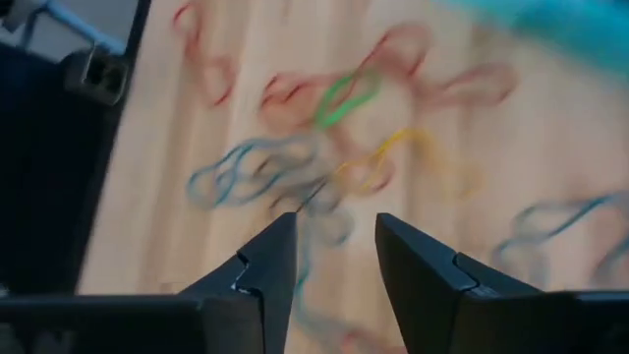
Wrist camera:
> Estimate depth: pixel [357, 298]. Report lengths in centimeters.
about 26 cm
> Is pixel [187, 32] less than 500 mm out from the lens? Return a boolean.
true
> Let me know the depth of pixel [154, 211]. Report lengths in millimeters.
about 326 mm
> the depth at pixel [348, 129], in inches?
about 12 in
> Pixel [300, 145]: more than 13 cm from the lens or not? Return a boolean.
true
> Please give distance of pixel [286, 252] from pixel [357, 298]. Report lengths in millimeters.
about 202 mm
